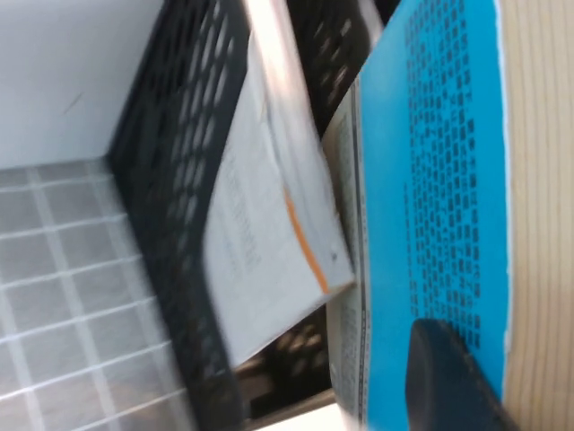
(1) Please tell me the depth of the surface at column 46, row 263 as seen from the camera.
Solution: ~0.449 m.
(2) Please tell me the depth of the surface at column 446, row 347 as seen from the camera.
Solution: ~0.096 m.
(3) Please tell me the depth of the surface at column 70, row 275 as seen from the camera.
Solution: ~0.453 m.
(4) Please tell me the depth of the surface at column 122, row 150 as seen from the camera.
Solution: ~0.473 m.
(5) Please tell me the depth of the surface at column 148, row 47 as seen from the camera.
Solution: ~0.387 m.
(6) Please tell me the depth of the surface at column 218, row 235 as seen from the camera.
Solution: ~0.321 m.
